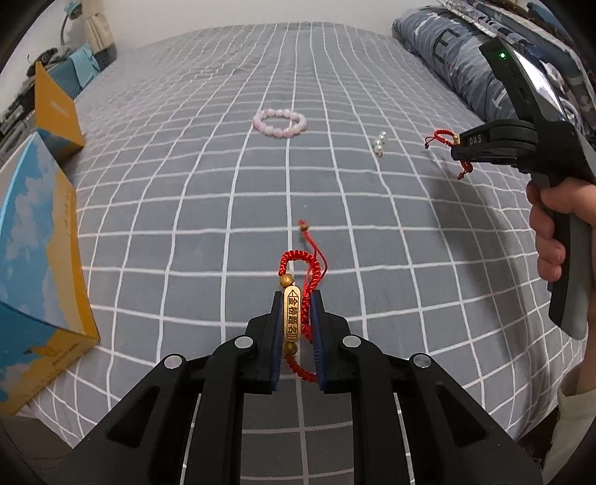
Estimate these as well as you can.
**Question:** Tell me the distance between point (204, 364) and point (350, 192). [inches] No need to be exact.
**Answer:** Somewhere around 7 in.

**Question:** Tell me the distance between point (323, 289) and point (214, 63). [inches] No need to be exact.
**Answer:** Somewhere around 27 in.

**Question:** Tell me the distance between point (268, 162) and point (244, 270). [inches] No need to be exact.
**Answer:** Somewhere around 5 in.

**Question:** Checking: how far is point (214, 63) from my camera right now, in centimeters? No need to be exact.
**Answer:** Roughly 47 cm.

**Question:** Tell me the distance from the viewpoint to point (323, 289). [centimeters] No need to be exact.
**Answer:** Approximately 16 cm.

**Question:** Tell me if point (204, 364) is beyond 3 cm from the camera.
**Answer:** Yes.

